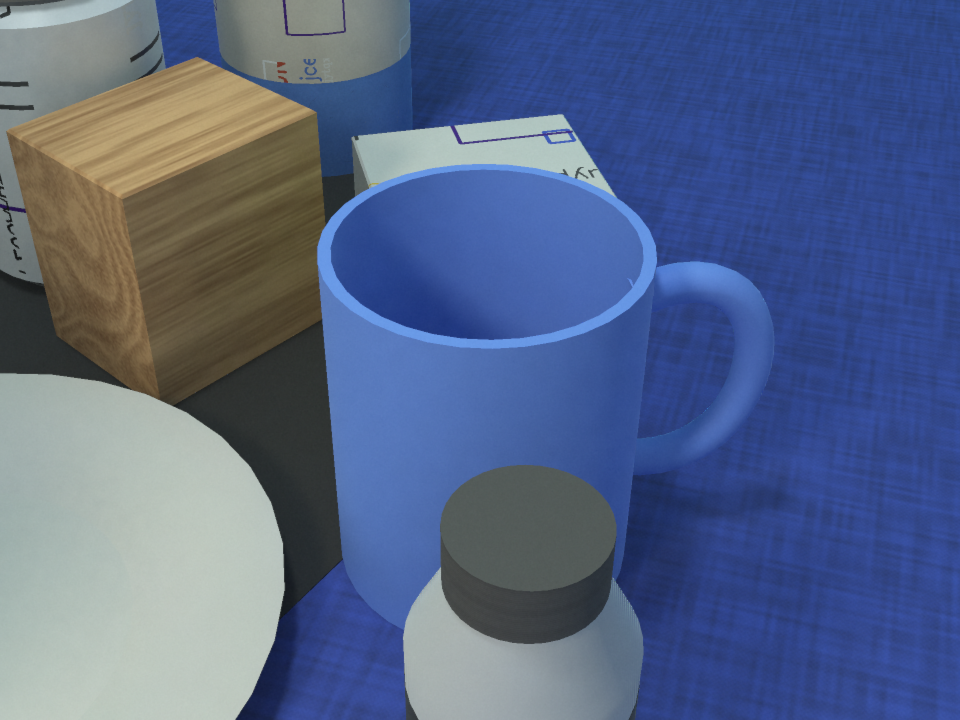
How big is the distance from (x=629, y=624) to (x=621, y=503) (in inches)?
3.33

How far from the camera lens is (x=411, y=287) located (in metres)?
0.327

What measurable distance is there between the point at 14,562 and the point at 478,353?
0.497 ft

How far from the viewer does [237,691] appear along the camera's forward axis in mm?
282

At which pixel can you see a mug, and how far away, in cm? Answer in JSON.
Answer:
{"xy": [501, 392], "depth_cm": 26.1}

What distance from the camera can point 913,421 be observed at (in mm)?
383

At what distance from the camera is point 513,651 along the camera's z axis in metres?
0.210

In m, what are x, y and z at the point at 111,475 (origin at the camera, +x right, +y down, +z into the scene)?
(-0.102, 0.032, 0.346)

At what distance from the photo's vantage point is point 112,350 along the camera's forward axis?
386mm

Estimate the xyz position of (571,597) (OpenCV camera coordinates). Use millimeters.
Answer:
(15, 39, 205)

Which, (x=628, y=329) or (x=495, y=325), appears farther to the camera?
(x=495, y=325)

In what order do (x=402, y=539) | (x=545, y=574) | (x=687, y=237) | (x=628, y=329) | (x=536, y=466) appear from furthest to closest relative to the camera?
(x=687, y=237), (x=402, y=539), (x=628, y=329), (x=536, y=466), (x=545, y=574)

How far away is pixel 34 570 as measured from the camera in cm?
32.5

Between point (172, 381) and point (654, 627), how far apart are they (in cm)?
16.2

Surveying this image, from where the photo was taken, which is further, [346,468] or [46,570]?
[46,570]

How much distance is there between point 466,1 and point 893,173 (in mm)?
247

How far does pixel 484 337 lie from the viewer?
0.344 m

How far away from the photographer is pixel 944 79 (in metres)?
0.574
